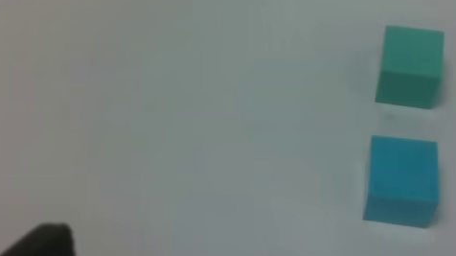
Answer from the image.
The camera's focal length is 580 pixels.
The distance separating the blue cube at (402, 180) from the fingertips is 9.2in.
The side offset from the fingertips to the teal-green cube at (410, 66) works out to 4.2in right.
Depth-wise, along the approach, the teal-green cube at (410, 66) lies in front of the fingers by 10.2in.
